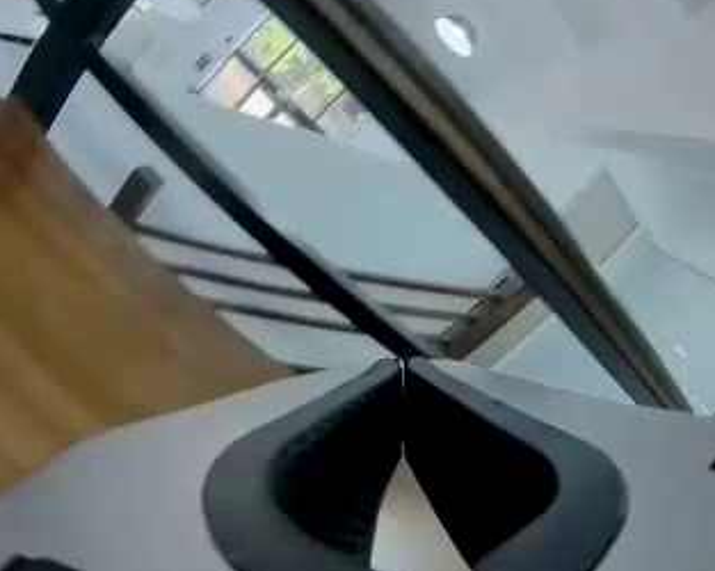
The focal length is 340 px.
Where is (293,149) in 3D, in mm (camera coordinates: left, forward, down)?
(384, 1875, -765)

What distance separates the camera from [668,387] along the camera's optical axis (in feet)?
1.639

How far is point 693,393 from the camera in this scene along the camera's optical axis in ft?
7.112

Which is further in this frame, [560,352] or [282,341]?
[560,352]

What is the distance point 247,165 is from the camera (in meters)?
1.897

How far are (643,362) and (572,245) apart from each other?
28.6 centimetres

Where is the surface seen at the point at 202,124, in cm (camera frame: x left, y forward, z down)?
(94.0, 180.9, -89.5)

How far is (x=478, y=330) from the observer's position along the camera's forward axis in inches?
86.47

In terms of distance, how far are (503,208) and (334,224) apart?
1761 millimetres

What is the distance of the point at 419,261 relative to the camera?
84.38 inches

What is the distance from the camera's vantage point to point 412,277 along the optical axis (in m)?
2.173

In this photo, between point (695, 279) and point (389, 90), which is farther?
point (695, 279)

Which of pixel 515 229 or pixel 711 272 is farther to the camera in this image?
pixel 711 272

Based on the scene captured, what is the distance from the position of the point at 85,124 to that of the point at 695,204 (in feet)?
17.492

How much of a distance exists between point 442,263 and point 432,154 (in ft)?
6.298

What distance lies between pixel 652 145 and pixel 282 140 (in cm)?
232.5

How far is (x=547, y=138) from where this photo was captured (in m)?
2.704

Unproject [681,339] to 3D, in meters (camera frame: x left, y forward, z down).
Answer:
(-2.856, 2.439, 0.681)

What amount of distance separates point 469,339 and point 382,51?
7.084ft

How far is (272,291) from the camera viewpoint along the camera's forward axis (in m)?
2.156

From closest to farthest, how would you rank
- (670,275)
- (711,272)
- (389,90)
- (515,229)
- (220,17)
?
(389,90) < (515,229) < (711,272) < (670,275) < (220,17)

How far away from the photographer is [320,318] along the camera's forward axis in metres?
2.267

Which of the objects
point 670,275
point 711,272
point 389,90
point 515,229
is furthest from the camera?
point 670,275
